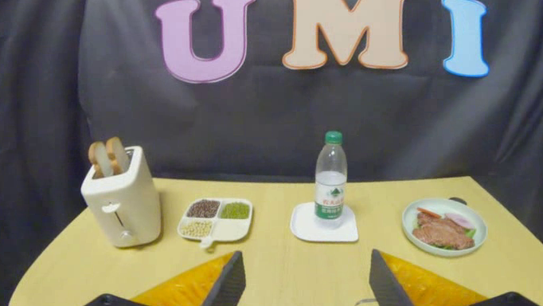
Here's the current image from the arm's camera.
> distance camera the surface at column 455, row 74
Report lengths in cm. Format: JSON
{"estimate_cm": 58.1}
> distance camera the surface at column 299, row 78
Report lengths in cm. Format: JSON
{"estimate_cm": 66.1}
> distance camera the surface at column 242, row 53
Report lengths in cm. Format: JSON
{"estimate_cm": 65.2}
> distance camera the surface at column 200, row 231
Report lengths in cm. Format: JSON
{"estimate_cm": 50.7}
